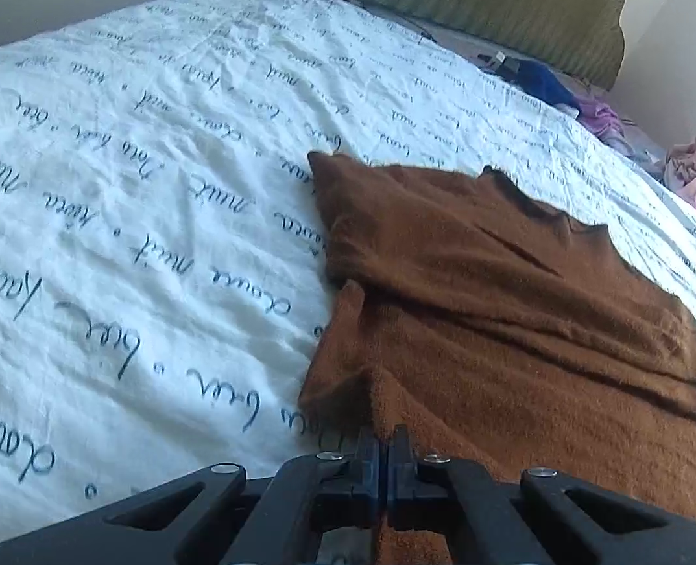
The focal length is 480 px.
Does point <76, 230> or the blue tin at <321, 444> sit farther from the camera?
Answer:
Not visible
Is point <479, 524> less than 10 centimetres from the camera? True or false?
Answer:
True
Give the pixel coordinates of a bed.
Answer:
<104, 181>
